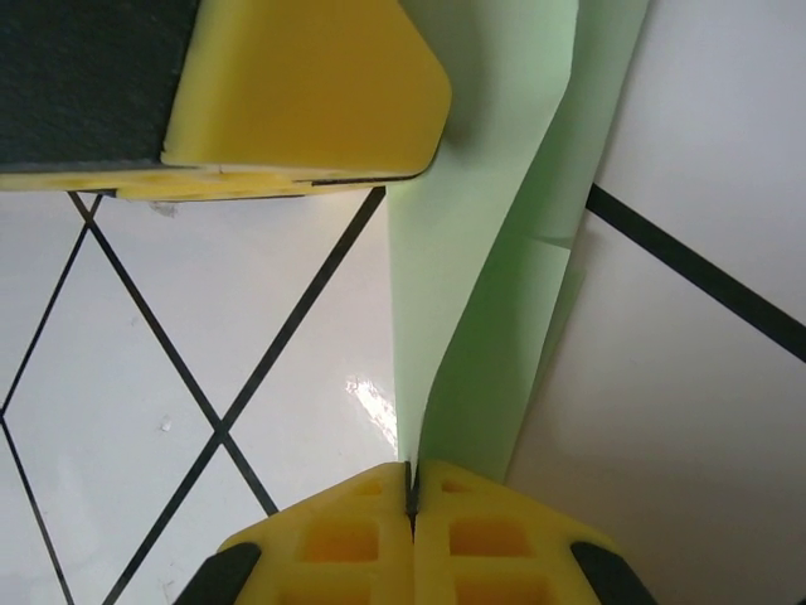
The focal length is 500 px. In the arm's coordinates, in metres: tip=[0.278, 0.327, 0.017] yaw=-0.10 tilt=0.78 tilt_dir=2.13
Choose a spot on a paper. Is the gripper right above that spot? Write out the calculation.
Paper: at (504, 252)
Spot straight below the gripper: (431, 484)
Error right in the image ~ 0.019 m
Error up in the image ~ 0.043 m
Image right, in the arm's axes = (cos(yaw), sin(yaw)) = (cos(-0.10), sin(-0.10)) = (0.995, -0.100)
Image up, in the arm's axes = (-sin(yaw), cos(yaw)) = (0.100, 0.995)
Move = error right * image right + error up * image up = 0.019 * (0.995, -0.100) + 0.043 * (0.100, 0.995) = (0.023, 0.041) m
New position = tip + move = (0.278, 0.327) + (0.023, 0.041) = (0.301, 0.368) m
Length of the move = sqrt(0.023**2 + 0.041**2) = 0.047 m
Lined up (within 0.02 m)? 0.047 >= 0.02, so no
